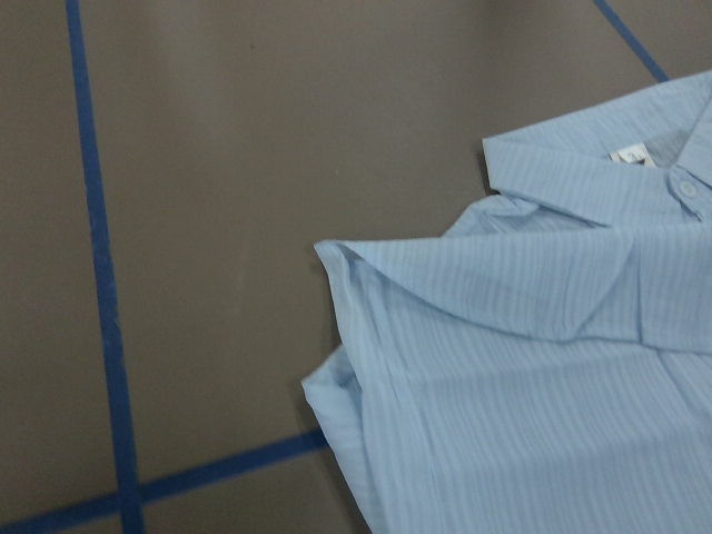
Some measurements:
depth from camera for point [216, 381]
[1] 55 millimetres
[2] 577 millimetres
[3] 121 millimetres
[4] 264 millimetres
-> [4] 264 millimetres
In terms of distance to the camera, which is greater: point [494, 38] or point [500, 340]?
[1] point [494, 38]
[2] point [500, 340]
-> [1] point [494, 38]
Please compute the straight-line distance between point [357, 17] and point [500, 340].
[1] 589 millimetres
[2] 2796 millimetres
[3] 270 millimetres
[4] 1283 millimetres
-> [3] 270 millimetres
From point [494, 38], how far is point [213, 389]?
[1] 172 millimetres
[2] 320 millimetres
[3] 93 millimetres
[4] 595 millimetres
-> [2] 320 millimetres
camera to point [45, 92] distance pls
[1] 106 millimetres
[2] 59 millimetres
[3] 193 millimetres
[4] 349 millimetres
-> [4] 349 millimetres
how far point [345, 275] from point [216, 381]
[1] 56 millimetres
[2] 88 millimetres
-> [2] 88 millimetres
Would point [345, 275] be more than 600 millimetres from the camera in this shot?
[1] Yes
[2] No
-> [2] No
